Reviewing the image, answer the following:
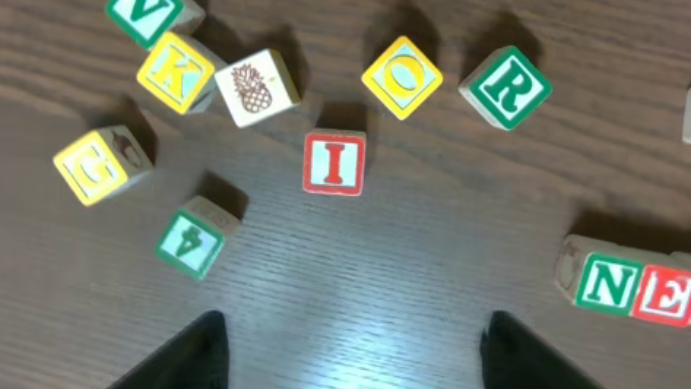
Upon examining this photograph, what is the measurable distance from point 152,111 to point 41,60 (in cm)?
6.9

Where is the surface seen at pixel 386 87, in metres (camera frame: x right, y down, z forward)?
(0.020, -0.052, 0.227)

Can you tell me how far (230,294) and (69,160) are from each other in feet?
0.38

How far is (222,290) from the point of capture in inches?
11.37

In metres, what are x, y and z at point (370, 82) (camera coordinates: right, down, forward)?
(0.012, -0.054, 0.227)

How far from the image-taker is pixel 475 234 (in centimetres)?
27.2

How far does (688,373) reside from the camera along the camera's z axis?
28.2cm

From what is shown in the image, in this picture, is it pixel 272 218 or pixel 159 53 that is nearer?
pixel 159 53

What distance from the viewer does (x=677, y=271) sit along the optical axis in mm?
238

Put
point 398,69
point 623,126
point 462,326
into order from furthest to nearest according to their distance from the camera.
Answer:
point 462,326, point 623,126, point 398,69

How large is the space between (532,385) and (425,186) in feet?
0.65

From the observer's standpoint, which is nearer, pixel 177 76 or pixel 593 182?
pixel 177 76

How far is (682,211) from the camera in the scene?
0.26 meters

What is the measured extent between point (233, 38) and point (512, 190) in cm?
17.6

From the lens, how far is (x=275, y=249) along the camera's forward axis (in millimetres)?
281

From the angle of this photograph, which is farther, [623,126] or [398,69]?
[623,126]

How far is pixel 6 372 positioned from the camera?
0.31 metres

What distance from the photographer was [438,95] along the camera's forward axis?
0.839ft

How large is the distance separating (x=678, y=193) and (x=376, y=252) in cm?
17.1

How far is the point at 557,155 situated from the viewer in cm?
25.9

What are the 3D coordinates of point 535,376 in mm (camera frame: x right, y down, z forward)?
(28, 27, 71)

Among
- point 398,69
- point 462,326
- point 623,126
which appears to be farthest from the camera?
point 462,326

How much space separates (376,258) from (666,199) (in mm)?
165
